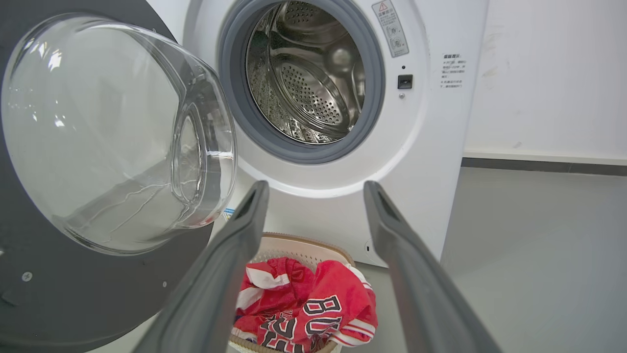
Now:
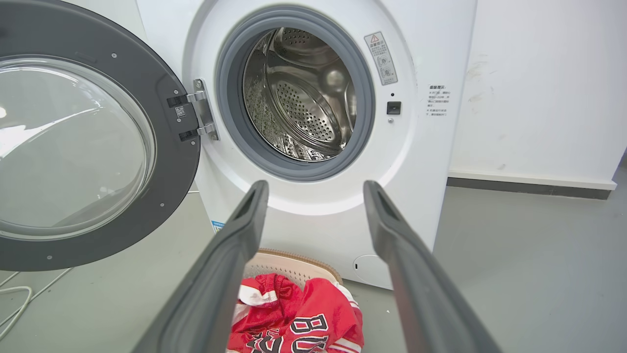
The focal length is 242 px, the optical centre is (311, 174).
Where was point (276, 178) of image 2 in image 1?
[282, 162]
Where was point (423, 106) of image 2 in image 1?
[437, 77]
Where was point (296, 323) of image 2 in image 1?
[309, 305]
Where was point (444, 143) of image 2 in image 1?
[459, 117]
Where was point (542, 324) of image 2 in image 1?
[559, 304]
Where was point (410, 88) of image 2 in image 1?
[422, 59]
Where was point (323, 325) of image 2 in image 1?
[336, 306]
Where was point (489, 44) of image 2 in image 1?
[504, 14]
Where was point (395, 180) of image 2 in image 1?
[405, 162]
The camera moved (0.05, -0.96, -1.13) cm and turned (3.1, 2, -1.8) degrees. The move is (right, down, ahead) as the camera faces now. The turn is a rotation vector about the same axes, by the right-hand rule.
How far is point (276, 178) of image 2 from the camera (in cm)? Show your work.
In image 1: (282, 162)
Lens distortion: small
With the camera's turn undone = (282, 162) rotated by (-3.1, -2, 1.8) degrees = (274, 174)
Disparity in y = 174 − 178 = -4 px, too small to triangulate
Depth by eye ≈ 57.8 cm
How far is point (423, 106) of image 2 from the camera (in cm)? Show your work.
In image 1: (437, 77)
Lens distortion: small
With the camera's turn undone = (437, 77) rotated by (-3.1, -2, 1.8) degrees = (427, 97)
Disparity in y = 97 − 106 = -9 px, too small to triangulate
Depth by eye ≈ 37.3 cm
